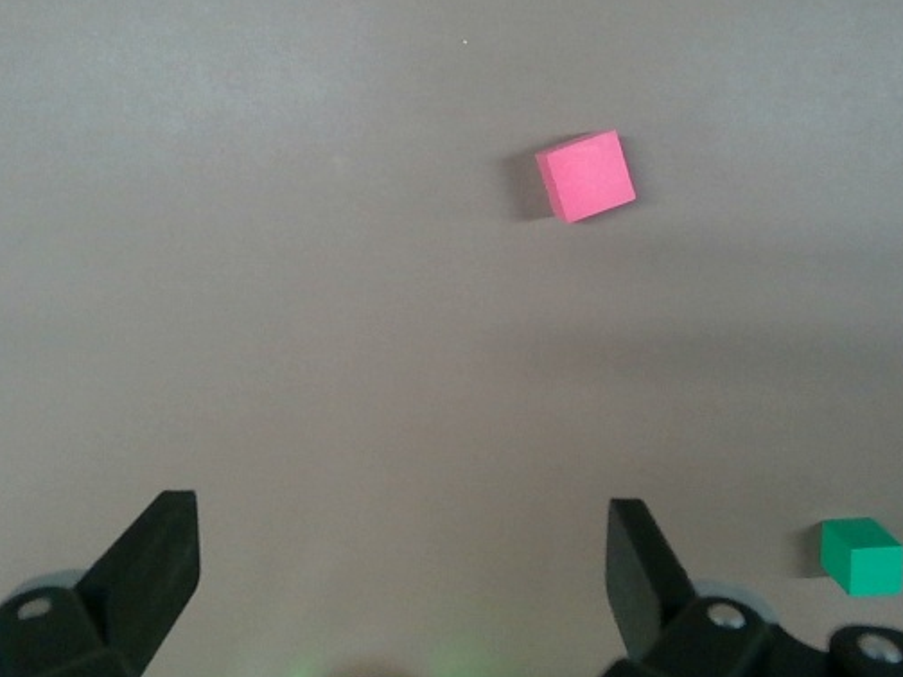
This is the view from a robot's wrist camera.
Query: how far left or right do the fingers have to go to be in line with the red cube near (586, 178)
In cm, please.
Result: Approximately 12.1 cm to the right.
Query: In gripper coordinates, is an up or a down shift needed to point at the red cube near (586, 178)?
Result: Move the gripper up.
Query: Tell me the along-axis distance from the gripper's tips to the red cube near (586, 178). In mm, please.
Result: Estimated 408 mm.
